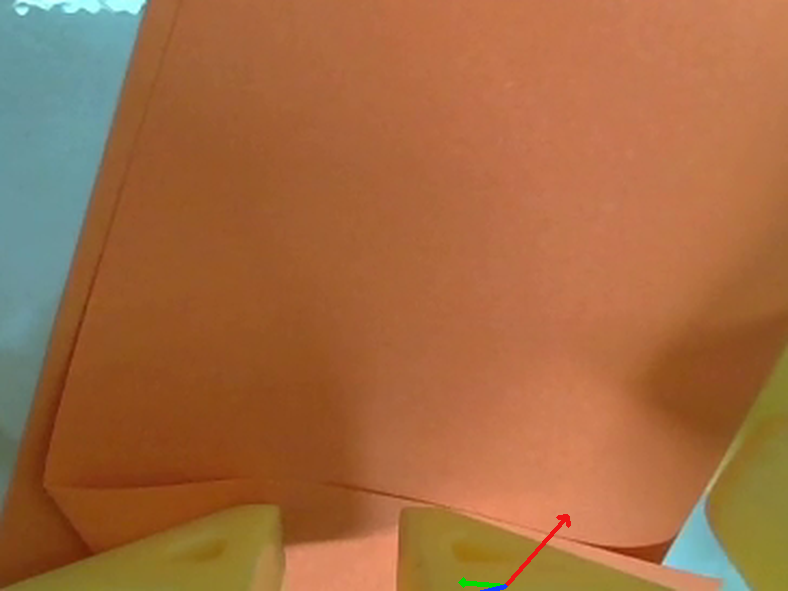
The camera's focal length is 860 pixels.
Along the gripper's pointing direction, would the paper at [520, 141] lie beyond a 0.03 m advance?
No.
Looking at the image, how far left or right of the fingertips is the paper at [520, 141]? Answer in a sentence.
The TCP must translate sideways to align with the paper at [520, 141], by 0.018 m right.
